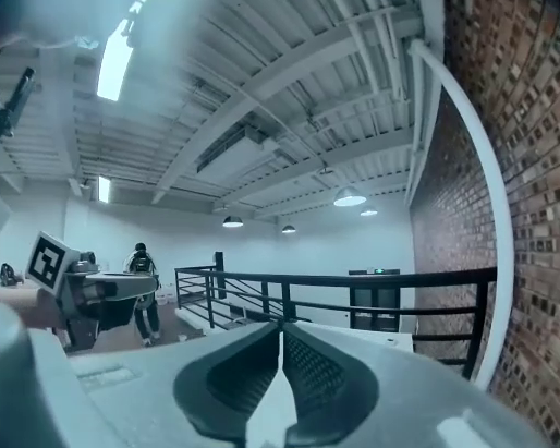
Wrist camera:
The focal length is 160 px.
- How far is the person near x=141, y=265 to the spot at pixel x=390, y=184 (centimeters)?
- 563.3 cm
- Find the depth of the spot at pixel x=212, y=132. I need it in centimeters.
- 188.5 cm
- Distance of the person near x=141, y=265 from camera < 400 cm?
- Yes
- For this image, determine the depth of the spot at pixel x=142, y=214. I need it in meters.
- 3.715 m
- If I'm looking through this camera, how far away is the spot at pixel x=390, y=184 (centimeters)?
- 402.1 cm
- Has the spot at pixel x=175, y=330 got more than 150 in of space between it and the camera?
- No
